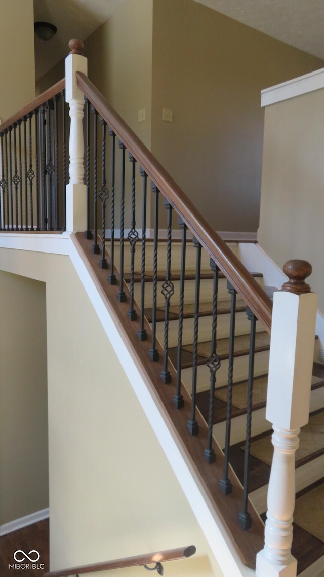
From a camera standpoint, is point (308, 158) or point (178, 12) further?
point (178, 12)

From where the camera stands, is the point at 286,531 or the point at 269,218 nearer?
the point at 286,531

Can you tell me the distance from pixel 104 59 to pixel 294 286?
422 centimetres

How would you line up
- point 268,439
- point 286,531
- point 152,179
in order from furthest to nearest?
point 268,439 > point 152,179 > point 286,531

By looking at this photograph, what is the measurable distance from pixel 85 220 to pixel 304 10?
341 centimetres

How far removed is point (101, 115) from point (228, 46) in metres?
2.92

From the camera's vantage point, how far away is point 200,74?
3.82 m

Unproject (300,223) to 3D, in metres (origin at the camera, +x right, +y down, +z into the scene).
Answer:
(0.97, -0.45, 2.68)

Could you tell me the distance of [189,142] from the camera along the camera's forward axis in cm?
382

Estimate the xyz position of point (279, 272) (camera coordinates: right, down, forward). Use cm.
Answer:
(85, -12, 279)

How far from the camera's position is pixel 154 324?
5.07ft

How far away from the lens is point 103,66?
4223 millimetres

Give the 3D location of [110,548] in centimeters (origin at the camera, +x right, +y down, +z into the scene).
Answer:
(-25, 129, 190)

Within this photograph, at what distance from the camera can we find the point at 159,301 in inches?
93.0

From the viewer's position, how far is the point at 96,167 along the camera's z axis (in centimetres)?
192

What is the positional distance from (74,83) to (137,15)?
7.62 feet

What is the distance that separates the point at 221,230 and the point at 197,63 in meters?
1.66

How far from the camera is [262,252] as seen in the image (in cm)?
291

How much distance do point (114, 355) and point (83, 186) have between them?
929 millimetres

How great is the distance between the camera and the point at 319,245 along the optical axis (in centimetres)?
258

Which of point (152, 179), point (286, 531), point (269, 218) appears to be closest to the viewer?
point (286, 531)

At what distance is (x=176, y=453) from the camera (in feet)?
4.55
